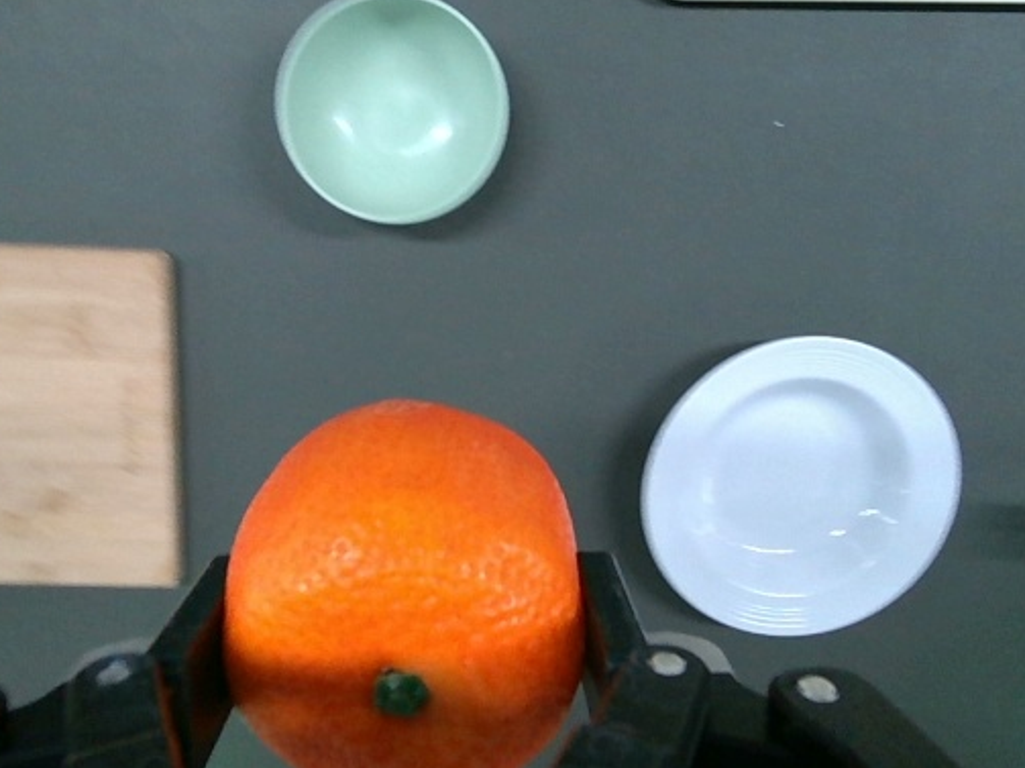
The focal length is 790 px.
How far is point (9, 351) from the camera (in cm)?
52.7
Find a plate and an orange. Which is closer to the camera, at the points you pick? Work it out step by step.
Plate: pixel (799, 481), depth ≈ 57.0 cm
Orange: pixel (406, 599), depth ≈ 11.9 cm
Comparison: 11.9 < 57.0
Closer to the camera: orange
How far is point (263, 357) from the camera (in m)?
0.547
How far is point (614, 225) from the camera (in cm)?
53.9
